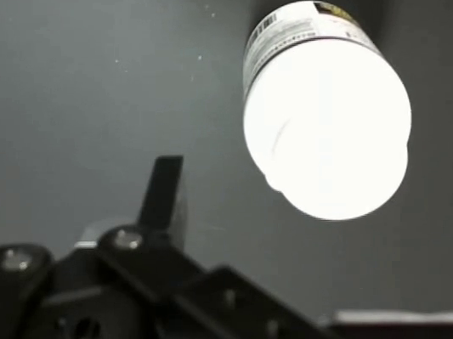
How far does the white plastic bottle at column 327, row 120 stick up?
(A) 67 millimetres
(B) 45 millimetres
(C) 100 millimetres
(C)
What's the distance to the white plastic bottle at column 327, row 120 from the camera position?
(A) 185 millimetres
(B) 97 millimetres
(A)
